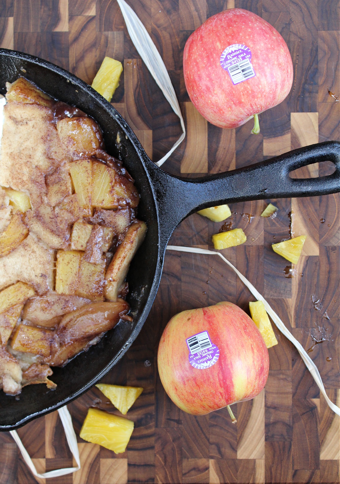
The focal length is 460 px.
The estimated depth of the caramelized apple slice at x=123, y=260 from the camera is 0.279 m.
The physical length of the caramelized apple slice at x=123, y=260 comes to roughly 0.051 m.
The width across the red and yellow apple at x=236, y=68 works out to 0.072 m.
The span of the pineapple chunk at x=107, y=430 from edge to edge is 0.023 m.
